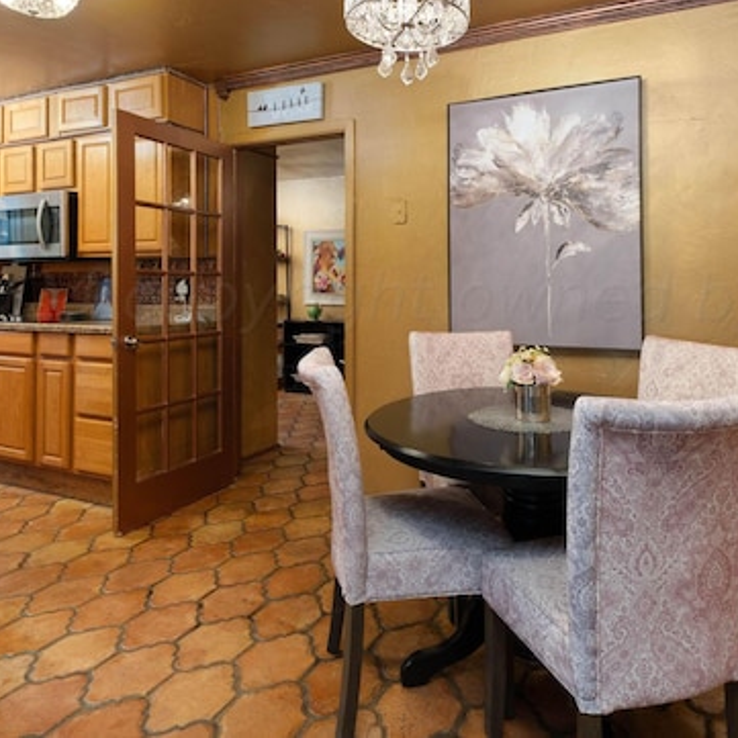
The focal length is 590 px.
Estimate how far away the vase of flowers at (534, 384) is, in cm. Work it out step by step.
Opposite edges: (530, 346), (530, 423)
Real size ≈ 23.5 cm
Size in pixels = 423 - 346 = 77 px
Depth = focal length · real size / size in pixels = 590 · 23.5 / 77 = 180.1 cm
